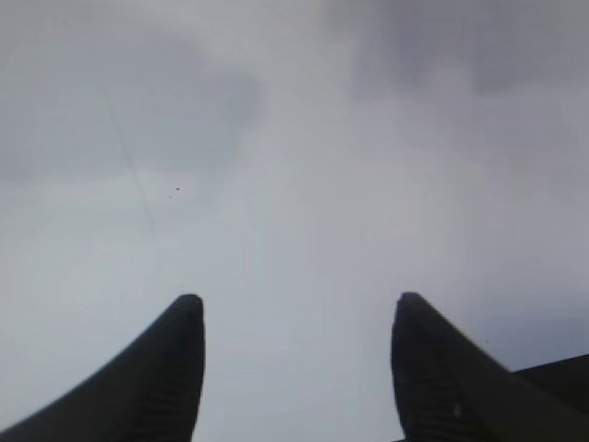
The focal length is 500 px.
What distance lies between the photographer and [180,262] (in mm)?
246

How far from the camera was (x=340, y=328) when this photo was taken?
0.26m

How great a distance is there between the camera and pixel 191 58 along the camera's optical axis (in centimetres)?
22.1

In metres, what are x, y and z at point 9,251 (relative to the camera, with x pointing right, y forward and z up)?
(-0.134, 0.239, -0.014)

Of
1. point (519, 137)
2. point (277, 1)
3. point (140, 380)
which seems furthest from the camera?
point (519, 137)

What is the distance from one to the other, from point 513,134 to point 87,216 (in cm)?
20.6

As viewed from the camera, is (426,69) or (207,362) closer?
(426,69)

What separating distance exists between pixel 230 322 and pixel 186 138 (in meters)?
0.10

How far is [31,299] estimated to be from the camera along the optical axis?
24.6cm

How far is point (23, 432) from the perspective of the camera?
6.7cm

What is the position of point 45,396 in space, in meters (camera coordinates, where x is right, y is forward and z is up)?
(-0.126, 0.260, -0.088)

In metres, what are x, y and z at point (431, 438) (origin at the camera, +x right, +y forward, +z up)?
(0.025, 0.096, -0.040)

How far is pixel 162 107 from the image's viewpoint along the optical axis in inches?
8.88

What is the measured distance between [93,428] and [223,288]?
0.601 ft

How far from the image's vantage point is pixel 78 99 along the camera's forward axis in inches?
8.75

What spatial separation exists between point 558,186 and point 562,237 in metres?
0.03

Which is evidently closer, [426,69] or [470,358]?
[470,358]

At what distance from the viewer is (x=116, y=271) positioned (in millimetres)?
245

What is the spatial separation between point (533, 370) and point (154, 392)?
0.25 m

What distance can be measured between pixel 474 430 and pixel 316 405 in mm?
209

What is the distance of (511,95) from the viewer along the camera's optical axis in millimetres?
236

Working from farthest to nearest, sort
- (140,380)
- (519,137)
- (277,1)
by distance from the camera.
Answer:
1. (519,137)
2. (277,1)
3. (140,380)
